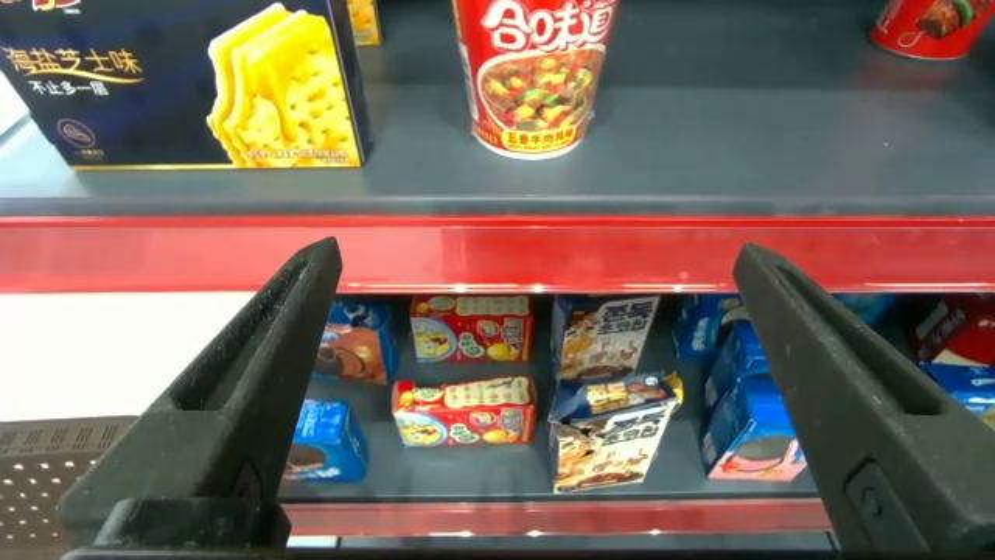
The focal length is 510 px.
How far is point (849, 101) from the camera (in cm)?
33.3
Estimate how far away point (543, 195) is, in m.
0.26
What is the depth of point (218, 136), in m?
0.26
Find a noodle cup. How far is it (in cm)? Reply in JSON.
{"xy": [532, 78], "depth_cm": 24.9}
